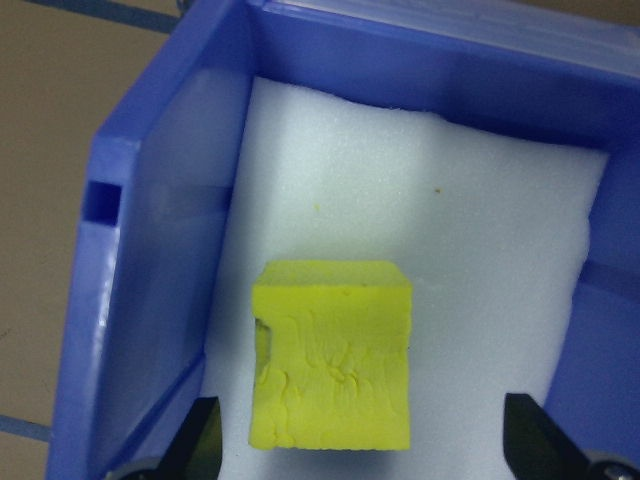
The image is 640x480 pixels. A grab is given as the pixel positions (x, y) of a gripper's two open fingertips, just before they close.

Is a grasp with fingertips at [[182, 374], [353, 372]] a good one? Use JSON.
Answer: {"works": false, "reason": "finger_hits_object"}

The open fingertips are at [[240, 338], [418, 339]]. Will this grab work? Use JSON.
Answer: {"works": true}

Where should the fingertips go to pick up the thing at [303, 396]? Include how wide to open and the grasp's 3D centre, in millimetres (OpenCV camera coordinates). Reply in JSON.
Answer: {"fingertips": [[237, 343], [421, 343]], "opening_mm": 77, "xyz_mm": [2, 43, 195]}

